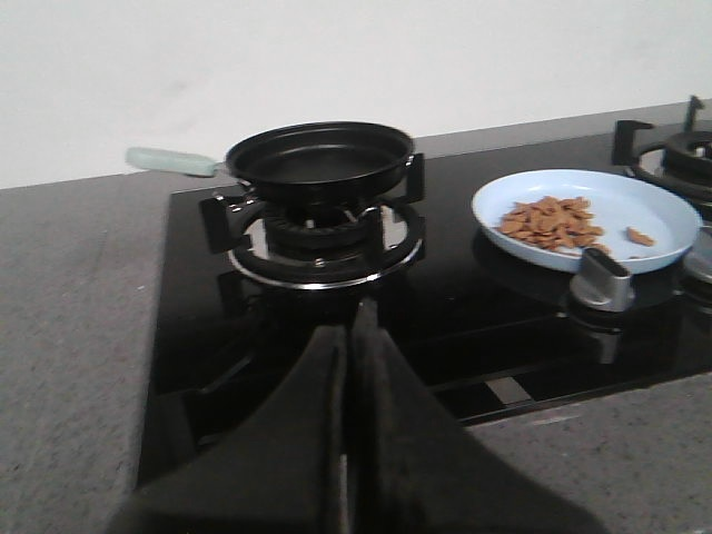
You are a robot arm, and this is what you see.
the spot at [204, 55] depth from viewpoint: 66.6 centimetres.
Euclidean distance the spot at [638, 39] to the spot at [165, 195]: 69.4 centimetres.
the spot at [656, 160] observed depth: 61.9 centimetres.
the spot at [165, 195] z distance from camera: 63.9 centimetres.
